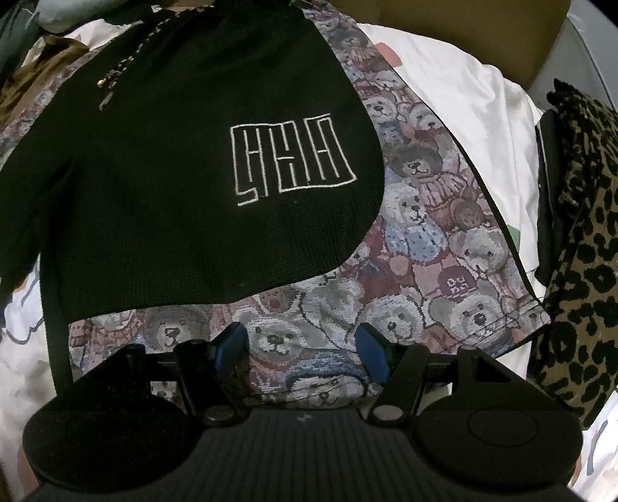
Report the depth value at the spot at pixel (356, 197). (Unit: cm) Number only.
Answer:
17.5
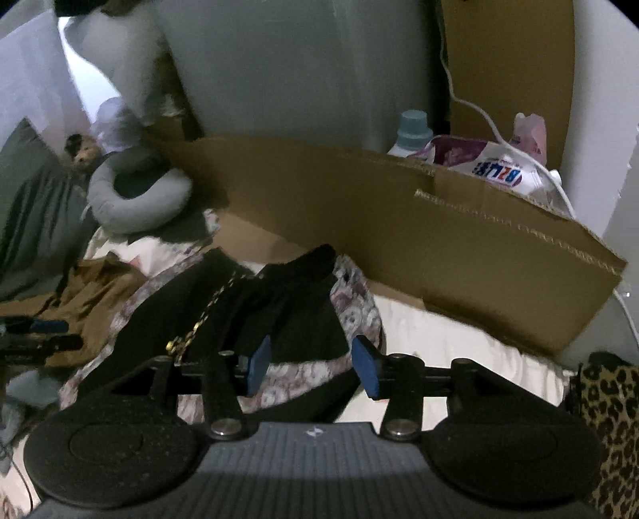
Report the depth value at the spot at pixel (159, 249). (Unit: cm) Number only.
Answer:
58.2
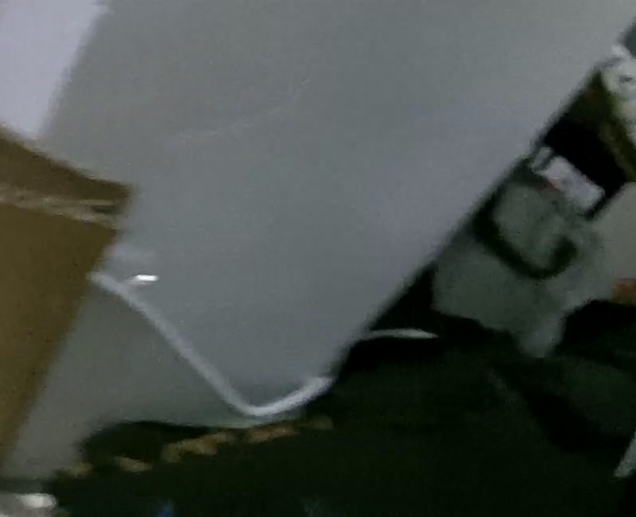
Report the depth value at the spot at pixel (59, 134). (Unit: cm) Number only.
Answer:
19.2
